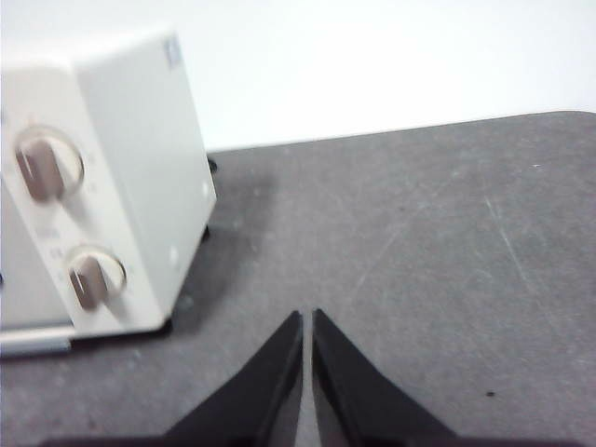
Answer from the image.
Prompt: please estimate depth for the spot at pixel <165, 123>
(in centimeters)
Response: 33.5 centimeters, roughly.

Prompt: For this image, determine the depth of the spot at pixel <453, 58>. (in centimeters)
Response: It's 65.2 centimeters away.

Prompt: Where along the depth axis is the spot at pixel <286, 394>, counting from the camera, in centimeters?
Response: Around 8.5 centimeters.

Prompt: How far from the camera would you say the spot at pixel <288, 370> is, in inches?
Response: It's about 3.4 inches away.

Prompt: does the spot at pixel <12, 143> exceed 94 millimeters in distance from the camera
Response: yes

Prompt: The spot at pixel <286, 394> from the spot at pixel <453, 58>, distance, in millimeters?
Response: Roughly 677 millimeters.

